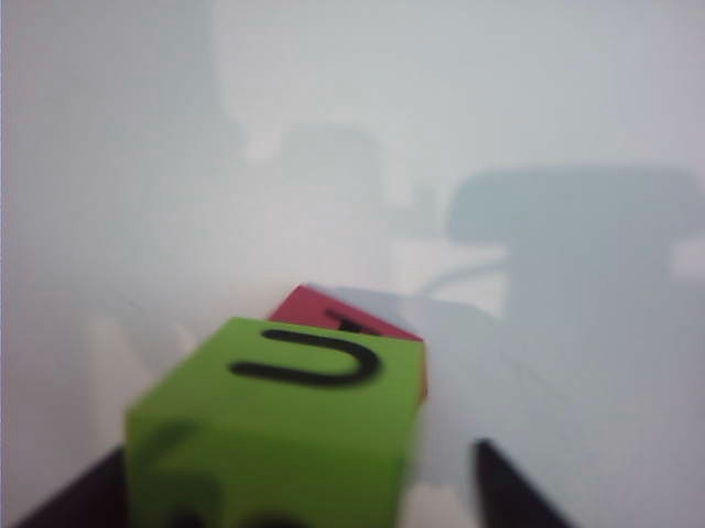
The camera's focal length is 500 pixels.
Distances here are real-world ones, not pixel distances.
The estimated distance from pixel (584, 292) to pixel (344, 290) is 0.09 m.
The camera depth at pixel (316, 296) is 0.19 m.
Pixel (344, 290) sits 0.19 m from the camera.
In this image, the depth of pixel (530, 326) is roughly 0.18 m.
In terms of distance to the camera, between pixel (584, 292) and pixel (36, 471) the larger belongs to pixel (36, 471).
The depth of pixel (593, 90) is 0.17 m.
